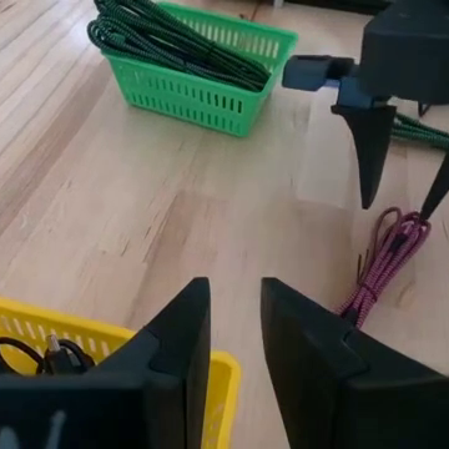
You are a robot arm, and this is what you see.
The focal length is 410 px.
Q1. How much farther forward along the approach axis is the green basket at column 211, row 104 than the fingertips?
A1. Approx. 27.1 centimeters.

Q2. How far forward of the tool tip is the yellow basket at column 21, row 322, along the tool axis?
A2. Approx. 7.9 centimeters.

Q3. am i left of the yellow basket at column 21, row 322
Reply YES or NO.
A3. NO.

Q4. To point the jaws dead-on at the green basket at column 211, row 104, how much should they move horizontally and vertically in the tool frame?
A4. 0.3 centimeters left / 3.7 centimeters up.

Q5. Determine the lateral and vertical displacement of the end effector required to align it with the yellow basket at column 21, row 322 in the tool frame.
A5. 10.2 centimeters left / 6.0 centimeters down.

